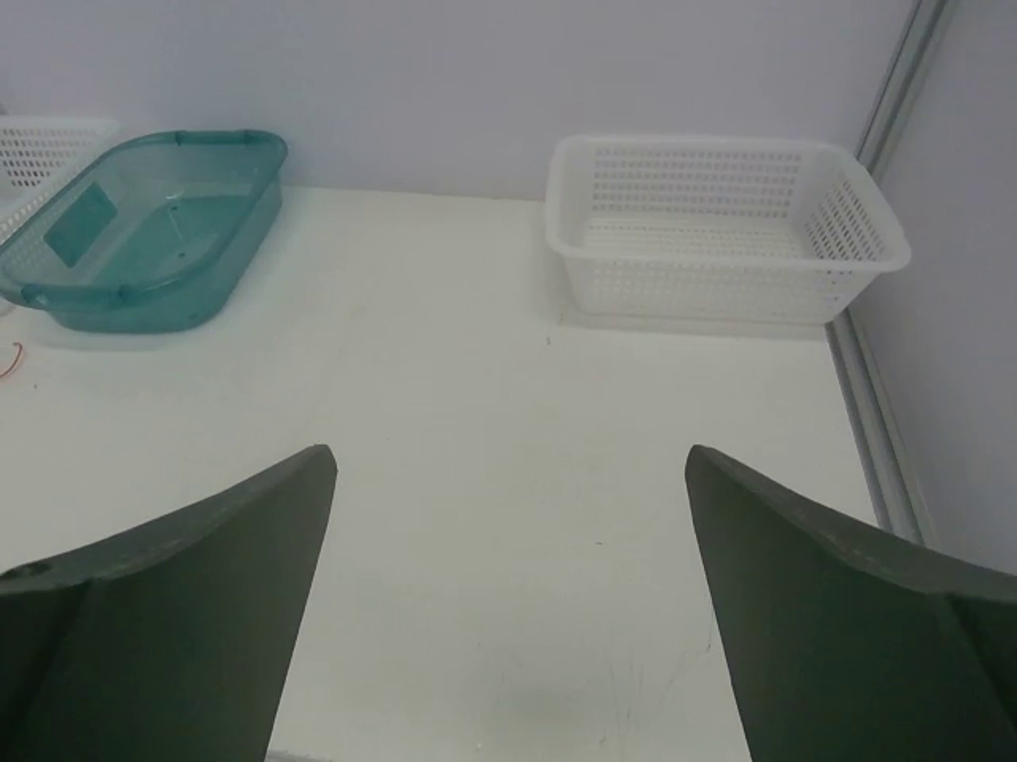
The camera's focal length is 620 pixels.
For the white basket at (704,229), the width is thirty-six centimetres.
Looking through the camera, the white basket at (704,229) is about eighty-three centimetres away.
